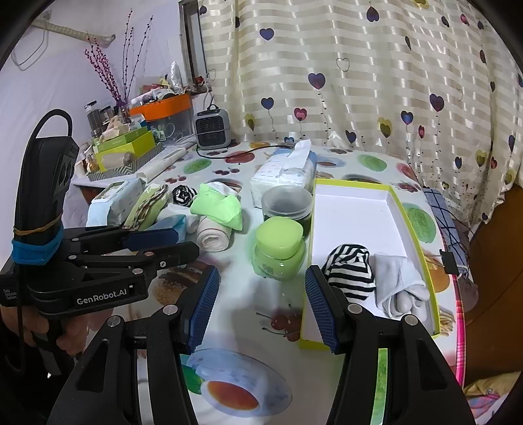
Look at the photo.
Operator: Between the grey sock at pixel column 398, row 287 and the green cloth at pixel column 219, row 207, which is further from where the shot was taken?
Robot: The green cloth.
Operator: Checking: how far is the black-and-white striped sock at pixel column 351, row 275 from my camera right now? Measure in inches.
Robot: 7.4 inches.
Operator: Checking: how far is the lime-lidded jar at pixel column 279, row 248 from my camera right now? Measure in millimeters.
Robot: 202 millimeters.
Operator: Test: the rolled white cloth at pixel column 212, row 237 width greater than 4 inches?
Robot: No.
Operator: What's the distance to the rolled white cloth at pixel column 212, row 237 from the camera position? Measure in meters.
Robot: 0.266 meters.
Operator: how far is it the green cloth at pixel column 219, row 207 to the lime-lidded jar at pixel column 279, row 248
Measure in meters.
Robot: 0.116 meters.
